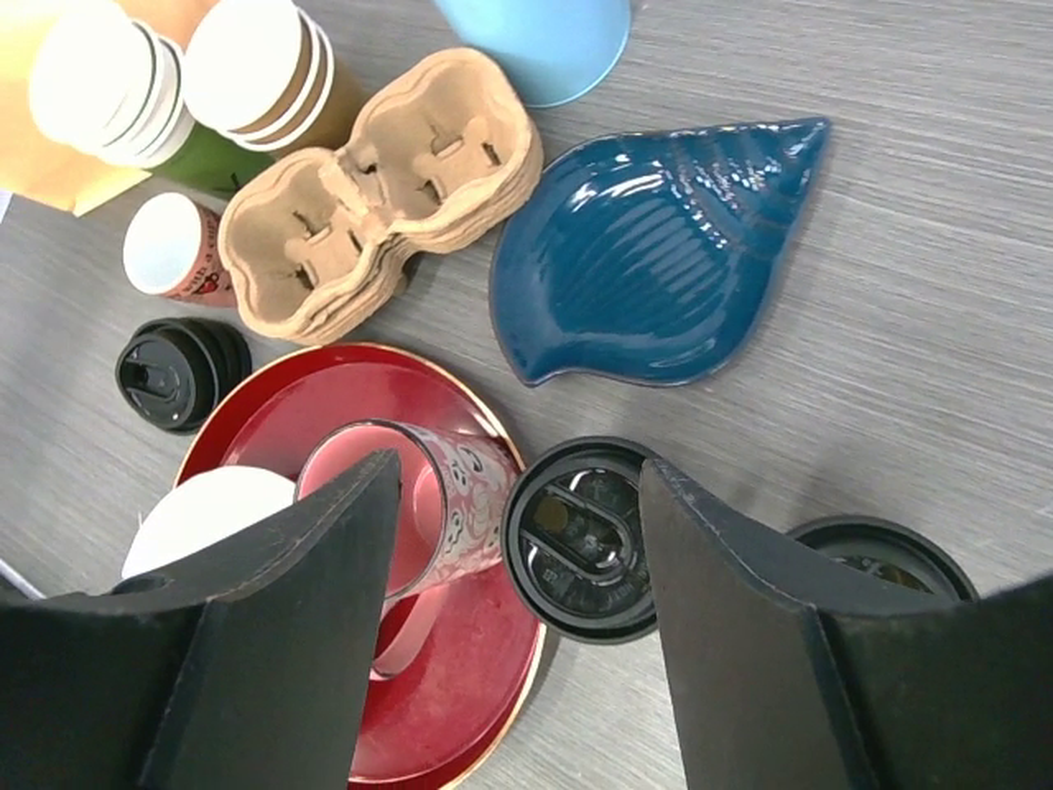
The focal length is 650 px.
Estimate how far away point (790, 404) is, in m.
0.360
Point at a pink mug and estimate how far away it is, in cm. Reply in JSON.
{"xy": [458, 478], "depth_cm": 30.7}
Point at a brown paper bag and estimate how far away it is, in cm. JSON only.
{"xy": [45, 171], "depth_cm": 52.5}
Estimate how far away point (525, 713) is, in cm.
39.1
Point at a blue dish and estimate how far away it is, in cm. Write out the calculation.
Position in the image: (634, 272)
Opposite edges: (492, 272), (786, 248)
Apparent span = sqrt((786 - 492)**2 + (272 - 248)**2) = 295 px
True span ~ 16.9 cm
Depth = focal length * true span / apparent span = 650 * 16.9 / 295 = 37.2 cm
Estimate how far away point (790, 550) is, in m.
0.090
